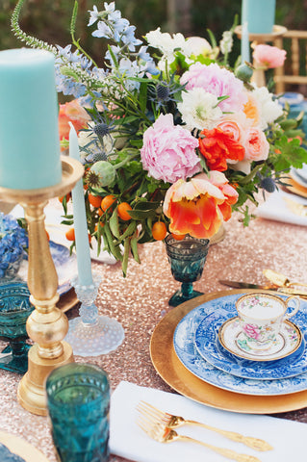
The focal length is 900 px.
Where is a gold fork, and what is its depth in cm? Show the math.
Position in the image: (182, 422)
Endpoints: (137, 407), (271, 448)
Size in pixels = √((271 − 137)² + (448 − 407)²) = 140 px
Actual size ≈ 19.4 cm
Depth = focal length × actual size ÷ size in pixels = 900 × 19.4 ÷ 140 = 124.7 cm
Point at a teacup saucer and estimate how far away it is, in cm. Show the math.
Position in the image: (268, 354)
Endpoints: (218, 339), (299, 344)
Size in pixels = √((299 − 218)² + (344 − 339)²) = 81 px
Actual size ≈ 12.3 cm
Depth = focal length × actual size ÷ size in pixels = 900 × 12.3 ÷ 81 = 136.7 cm
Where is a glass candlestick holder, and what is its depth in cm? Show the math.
Position in the image: (92, 324)
Endpoints: (77, 277), (98, 355)
Size in pixels = √((98 − 77)² + (355 − 277)²) = 81 px
Actual size ≈ 12.8 cm
Depth = focal length × actual size ÷ size in pixels = 900 × 12.8 ÷ 81 = 142.2 cm
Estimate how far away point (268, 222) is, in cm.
184.2
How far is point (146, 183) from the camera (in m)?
1.426
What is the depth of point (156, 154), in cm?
136.1
